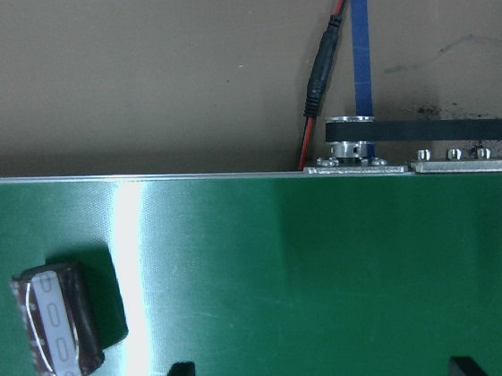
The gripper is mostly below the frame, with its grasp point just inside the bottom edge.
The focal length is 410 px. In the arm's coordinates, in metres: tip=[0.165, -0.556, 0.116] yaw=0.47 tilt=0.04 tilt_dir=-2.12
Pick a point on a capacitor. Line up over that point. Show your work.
Capacitor: at (55, 327)
Going straight down, the gripper lands at: (316, 323)
Offset right in the image ≈ -0.126 m
Offset up in the image ≈ 0.002 m
Image right, in the arm's axes = (cos(yaw), sin(yaw)) = (cos(0.47), sin(0.47)) = (0.892, 0.453)
Image up, in the arm's axes = (-sin(yaw), cos(yaw)) = (-0.453, 0.892)
Move = offset right × image right + offset up × image up = -0.126 × (0.892, 0.453) + 0.002 × (-0.453, 0.892) = (-0.113, -0.055) m
Target = tip + move = (0.165, -0.556) + (-0.113, -0.055) = (0.052, -0.611) m
Distance to move = √((-0.113)² + (-0.055)²) = 0.126 m
Lined up before moving (within 0.02 m)? 0.126 ≥ 0.02, so no
